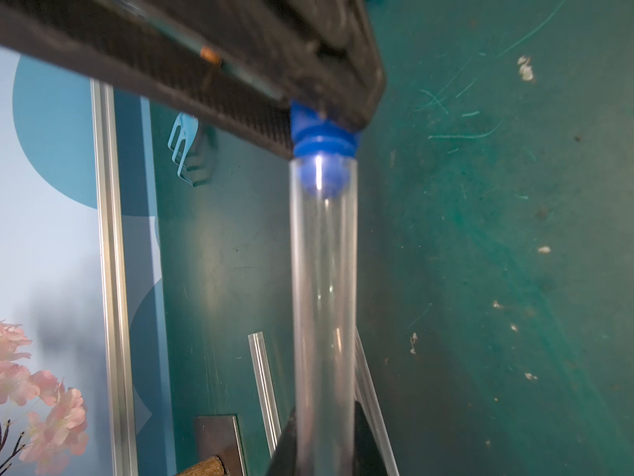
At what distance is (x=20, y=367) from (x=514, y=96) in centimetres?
48.9

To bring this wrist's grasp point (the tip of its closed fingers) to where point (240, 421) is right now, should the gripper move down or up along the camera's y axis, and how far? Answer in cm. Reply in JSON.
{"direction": "down", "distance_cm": 14.0}

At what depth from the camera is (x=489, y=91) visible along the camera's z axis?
5.36 inches

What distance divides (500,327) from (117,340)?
506mm

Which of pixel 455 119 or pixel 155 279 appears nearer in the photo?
pixel 455 119

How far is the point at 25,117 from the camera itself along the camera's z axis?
0.44 meters

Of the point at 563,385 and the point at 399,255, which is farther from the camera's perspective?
the point at 399,255

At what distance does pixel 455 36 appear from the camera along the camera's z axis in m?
0.15

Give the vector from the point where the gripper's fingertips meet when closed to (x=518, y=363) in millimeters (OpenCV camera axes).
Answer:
(94, -2, 30)

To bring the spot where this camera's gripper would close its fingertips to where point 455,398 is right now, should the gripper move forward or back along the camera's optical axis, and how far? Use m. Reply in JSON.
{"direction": "forward", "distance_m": 0.048}

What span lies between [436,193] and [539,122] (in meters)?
0.05

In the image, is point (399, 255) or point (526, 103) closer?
point (526, 103)

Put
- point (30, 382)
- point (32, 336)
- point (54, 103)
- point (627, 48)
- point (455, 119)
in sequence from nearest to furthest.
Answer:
point (627, 48), point (455, 119), point (30, 382), point (32, 336), point (54, 103)

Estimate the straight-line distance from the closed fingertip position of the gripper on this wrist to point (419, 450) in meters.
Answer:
0.10

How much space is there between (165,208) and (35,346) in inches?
10.33

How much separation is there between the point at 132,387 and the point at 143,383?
0.166 ft

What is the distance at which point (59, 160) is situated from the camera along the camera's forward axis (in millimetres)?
456

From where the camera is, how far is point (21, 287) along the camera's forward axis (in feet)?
1.30

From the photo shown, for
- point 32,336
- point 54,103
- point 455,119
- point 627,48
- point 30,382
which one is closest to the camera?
point 627,48

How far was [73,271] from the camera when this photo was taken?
0.44m

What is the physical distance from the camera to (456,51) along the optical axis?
148mm

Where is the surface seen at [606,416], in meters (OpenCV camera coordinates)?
(0.117, 0.067, 0.100)

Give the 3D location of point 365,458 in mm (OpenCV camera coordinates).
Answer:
(13, 54, 66)

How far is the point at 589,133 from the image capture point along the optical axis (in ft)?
0.36

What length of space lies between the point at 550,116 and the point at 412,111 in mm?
67

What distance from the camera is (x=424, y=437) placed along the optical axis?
0.15 metres

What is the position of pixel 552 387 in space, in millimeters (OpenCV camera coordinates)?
(105, 62, 112)
